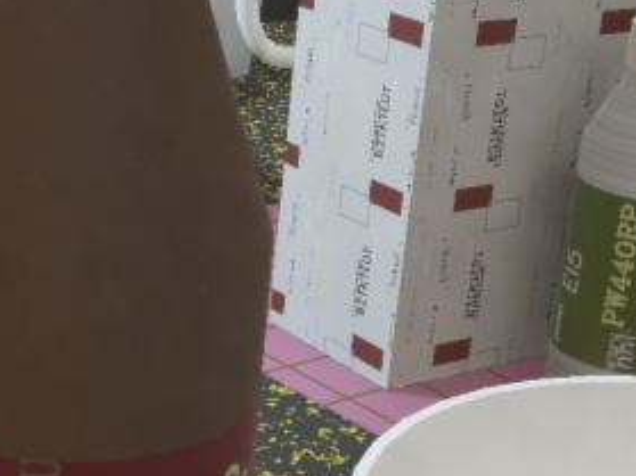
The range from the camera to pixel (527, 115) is 54 cm.
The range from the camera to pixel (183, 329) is 23 cm.
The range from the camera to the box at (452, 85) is 52 cm.
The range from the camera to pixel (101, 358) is 22 cm.
